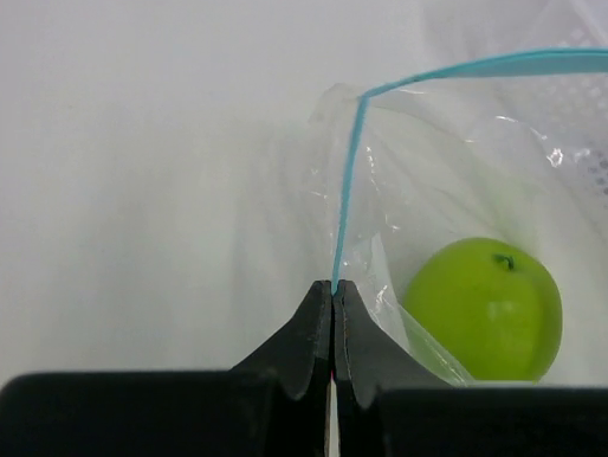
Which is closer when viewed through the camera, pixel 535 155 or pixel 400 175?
pixel 400 175

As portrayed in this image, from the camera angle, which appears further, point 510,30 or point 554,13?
point 510,30

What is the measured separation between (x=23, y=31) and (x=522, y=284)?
279 millimetres

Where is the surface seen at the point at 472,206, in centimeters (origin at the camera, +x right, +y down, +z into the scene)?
(12.2, -1.6, 32.7)

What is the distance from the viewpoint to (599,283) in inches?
14.39

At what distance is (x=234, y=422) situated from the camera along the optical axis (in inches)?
1.29

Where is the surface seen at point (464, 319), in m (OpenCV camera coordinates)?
(0.075, 0.042, 0.211)

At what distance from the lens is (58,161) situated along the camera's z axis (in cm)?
22.3

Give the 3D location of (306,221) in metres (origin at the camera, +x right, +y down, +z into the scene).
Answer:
(0.002, -0.004, 0.268)

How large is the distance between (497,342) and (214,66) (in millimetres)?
220

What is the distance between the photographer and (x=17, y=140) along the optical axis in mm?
218

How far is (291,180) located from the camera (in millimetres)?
275

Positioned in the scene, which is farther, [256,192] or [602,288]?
[602,288]

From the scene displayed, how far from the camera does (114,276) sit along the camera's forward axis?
213mm

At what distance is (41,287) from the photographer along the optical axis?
0.655 feet

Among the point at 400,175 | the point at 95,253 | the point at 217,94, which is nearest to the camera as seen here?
the point at 95,253

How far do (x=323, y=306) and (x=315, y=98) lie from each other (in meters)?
0.217

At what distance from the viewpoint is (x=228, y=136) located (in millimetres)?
268

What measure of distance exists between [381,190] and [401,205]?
0.017 meters

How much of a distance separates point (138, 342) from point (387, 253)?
14.8cm

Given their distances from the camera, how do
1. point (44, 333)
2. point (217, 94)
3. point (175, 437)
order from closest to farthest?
1. point (175, 437)
2. point (44, 333)
3. point (217, 94)

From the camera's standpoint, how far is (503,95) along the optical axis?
384 mm
